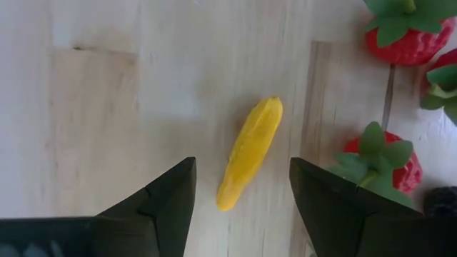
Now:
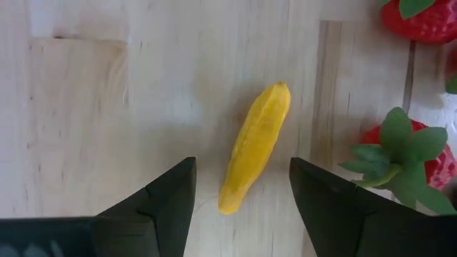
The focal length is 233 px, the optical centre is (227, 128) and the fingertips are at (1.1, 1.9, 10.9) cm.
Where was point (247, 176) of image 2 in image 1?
[242, 177]
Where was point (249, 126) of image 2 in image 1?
[246, 134]
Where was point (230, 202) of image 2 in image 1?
[227, 200]
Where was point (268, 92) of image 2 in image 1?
[263, 104]
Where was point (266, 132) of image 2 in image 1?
[261, 139]
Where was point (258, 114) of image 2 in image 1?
[253, 124]
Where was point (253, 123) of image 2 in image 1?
[249, 131]
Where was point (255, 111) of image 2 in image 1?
[251, 121]
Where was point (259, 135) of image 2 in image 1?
[254, 141]
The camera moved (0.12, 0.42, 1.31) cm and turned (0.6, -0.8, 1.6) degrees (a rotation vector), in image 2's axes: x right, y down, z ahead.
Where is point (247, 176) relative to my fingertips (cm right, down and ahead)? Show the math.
Same point in image 1: (242, 177)
Lens distortion: small
Without the rotation = (242, 177) rotated by (-0.6, 0.8, -1.6) degrees = (247, 179)
Parallax in y = 179 − 176 = 3 px, too small to triangulate
Depth by eye ≈ 10.4 cm
Right of the camera = (x − centre x) × depth / focal length = (247 − 227) × 10.4 / 233 = 0.9 cm
Down from the camera = (y − centre y) × depth / focal length = (176 − 128) × 10.4 / 233 = 2.1 cm
Offset = (right, down, depth) − fingertips = (0.9, 2.1, 10.4) − (1.1, 1.9, 10.9) = (-0.2, 0.2, -0.5) cm
Is that point where the fingertips would close? yes
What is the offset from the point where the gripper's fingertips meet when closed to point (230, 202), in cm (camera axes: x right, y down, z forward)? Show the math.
Same point in image 1: (227, 200)
Lens distortion: small
Without the rotation = (227, 200) rotated by (-0.6, 0.8, -1.6) degrees = (232, 203)
Parallax in x = 232 − 230 = 2 px, too small to triangulate
Depth by eye ≈ 10.8 cm
Right of the camera = (x − centre x) × depth / focal length = (230 − 227) × 10.8 / 233 = 0.1 cm
Down from the camera = (y − centre y) × depth / focal length = (202 − 128) × 10.8 / 233 = 3.4 cm
Offset = (right, down, depth) − fingertips = (0.1, 3.4, 10.8) − (1.1, 1.9, 10.9) = (-1.0, 1.5, -0.1) cm
Is that point where the fingertips would close? maybe
